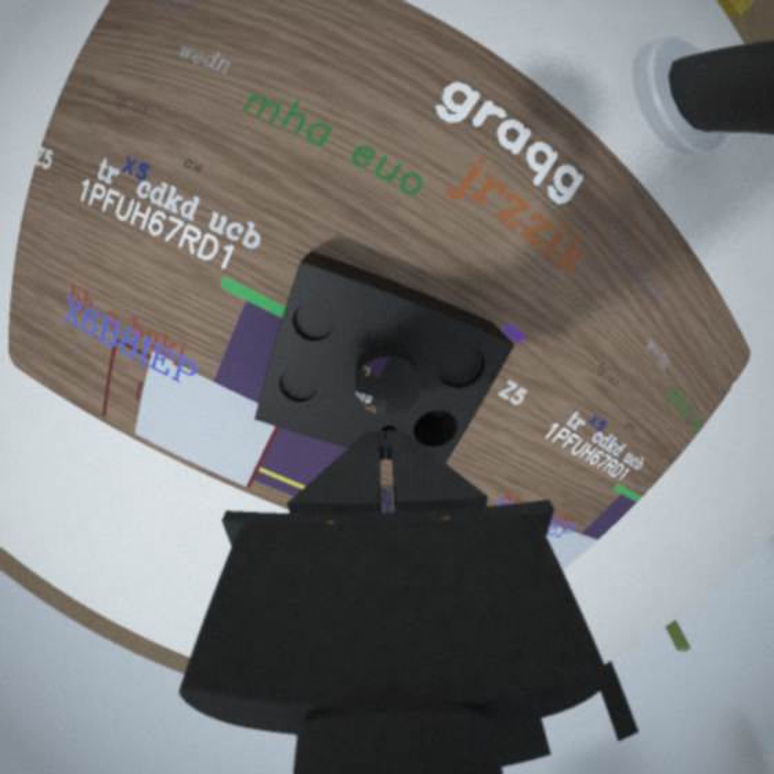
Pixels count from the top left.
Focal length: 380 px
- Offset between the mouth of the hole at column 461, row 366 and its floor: 0.5 cm
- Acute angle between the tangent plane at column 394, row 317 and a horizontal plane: 0°
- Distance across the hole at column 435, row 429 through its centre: 2.7 cm
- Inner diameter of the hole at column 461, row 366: 2.7 cm
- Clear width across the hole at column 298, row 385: 2.1 cm
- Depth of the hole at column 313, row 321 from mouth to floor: 0.5 cm
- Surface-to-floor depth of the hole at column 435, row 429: 3.0 cm
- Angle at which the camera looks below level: 62°
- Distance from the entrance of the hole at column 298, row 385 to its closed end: 0.4 cm
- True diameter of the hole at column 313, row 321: 2.1 cm
